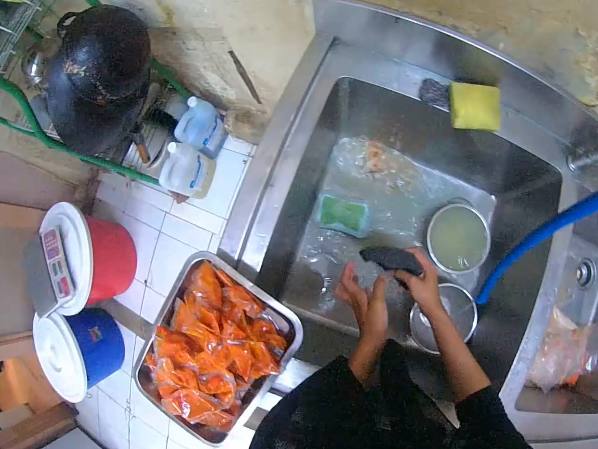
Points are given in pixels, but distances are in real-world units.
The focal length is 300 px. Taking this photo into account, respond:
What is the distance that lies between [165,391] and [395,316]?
53.1cm

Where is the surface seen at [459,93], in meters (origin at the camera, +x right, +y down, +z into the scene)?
(0.271, -0.230, 0.422)

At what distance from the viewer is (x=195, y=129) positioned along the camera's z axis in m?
1.120

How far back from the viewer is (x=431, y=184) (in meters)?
0.738

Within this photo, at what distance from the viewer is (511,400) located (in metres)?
0.384

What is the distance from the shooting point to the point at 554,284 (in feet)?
1.320

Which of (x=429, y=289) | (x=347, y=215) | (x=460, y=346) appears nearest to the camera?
(x=460, y=346)

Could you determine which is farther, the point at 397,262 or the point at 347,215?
the point at 347,215

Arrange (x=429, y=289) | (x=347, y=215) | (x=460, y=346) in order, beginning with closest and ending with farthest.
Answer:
(x=460, y=346) → (x=429, y=289) → (x=347, y=215)

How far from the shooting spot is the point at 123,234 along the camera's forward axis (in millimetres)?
1484

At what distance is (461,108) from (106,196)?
1790 mm

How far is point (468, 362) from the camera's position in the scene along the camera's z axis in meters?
0.387

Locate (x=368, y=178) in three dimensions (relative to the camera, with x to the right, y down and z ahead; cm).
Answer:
(18.1, -12.1, 75.8)

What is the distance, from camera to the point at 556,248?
15.91 inches

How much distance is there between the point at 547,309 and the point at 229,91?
122.6 centimetres

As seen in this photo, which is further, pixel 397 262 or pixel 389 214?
pixel 389 214

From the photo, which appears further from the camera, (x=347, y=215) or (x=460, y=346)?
(x=347, y=215)

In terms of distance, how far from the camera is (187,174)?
115.1cm

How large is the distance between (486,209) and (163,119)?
118.1 cm

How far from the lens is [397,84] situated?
0.486 m

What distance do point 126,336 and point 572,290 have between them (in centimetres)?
205.4

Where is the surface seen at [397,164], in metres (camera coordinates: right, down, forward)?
(0.259, -0.161, 0.749)

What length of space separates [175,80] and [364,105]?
781 mm
